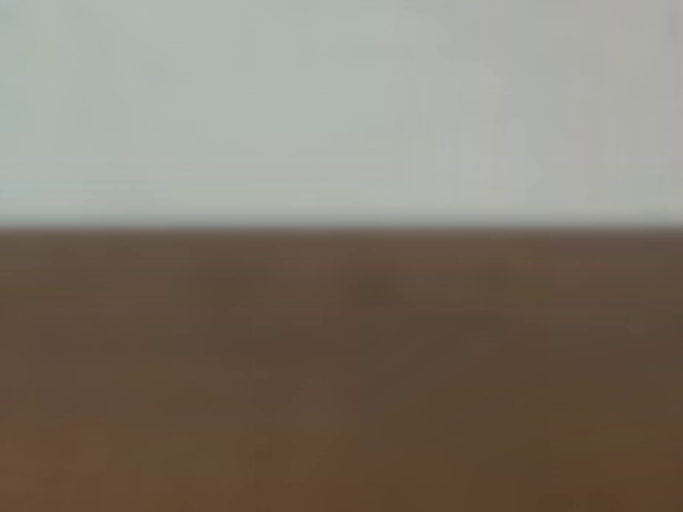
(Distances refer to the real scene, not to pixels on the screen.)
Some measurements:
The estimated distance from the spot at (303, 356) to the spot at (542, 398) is 4.5 in.
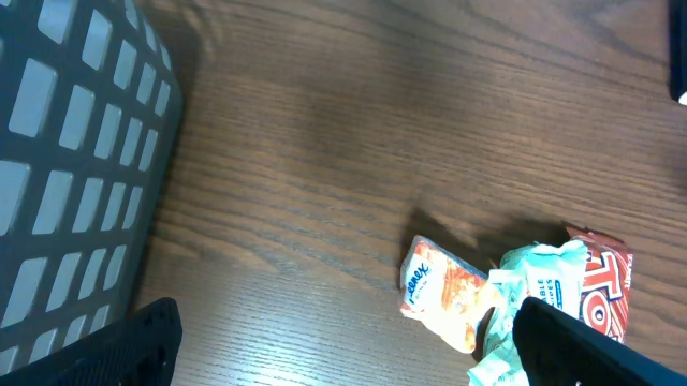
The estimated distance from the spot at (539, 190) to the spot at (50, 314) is 12.1 in.
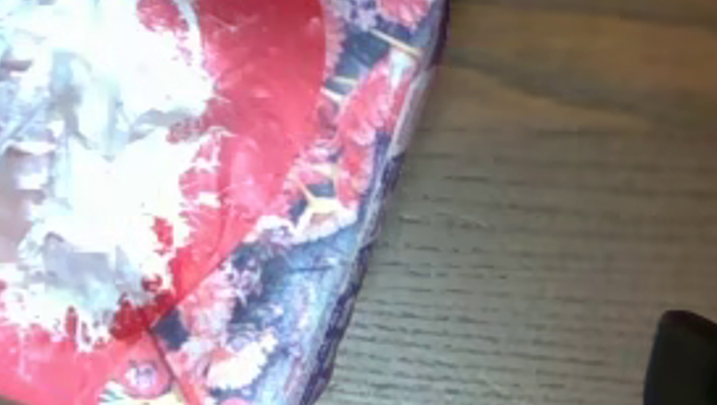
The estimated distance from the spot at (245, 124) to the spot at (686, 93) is 4.0 in.
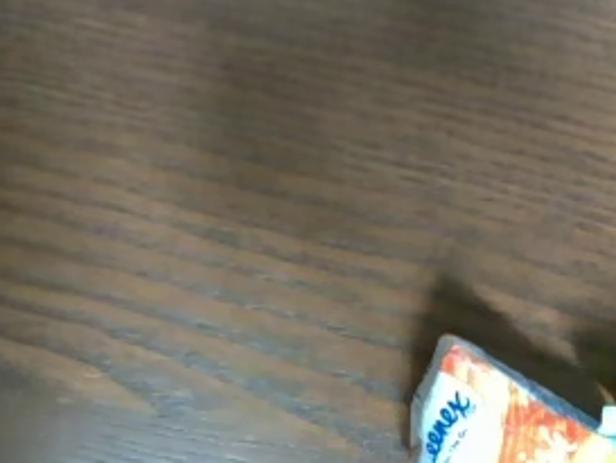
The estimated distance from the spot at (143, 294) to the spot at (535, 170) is 5.8 in.
